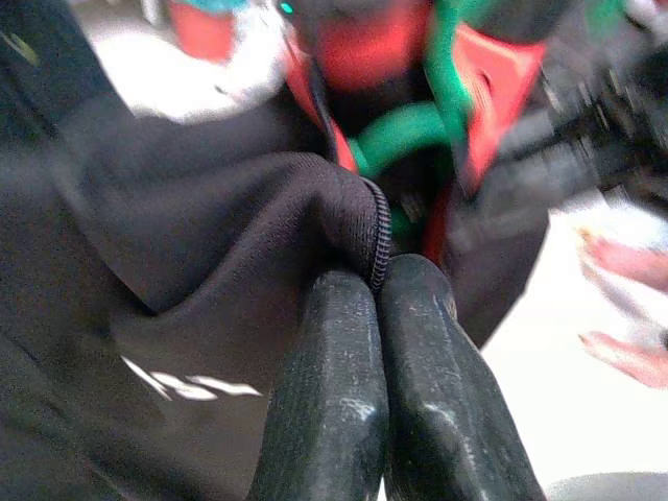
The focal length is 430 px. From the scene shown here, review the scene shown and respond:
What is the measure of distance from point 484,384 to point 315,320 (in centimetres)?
2.6

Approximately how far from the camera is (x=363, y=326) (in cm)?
6.5

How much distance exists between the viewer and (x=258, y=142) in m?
0.115

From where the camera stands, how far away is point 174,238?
106 mm

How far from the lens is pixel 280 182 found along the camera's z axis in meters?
0.090

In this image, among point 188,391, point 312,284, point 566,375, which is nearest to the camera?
point 312,284

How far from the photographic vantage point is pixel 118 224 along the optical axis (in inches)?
4.30

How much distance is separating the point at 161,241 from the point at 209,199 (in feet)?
0.056

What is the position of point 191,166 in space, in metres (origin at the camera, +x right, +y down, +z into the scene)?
(-0.040, -0.022, 0.114)

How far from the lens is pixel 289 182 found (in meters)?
0.087

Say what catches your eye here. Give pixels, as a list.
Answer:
- green hanger (408, 130)

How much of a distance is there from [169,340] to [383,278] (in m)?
0.069

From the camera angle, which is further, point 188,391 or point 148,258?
point 188,391

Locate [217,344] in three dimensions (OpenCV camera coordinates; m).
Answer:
(-0.032, 0.025, 0.112)

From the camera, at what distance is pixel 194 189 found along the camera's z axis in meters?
0.106

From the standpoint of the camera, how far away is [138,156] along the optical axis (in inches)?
4.46

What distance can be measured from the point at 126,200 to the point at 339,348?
3.17 inches
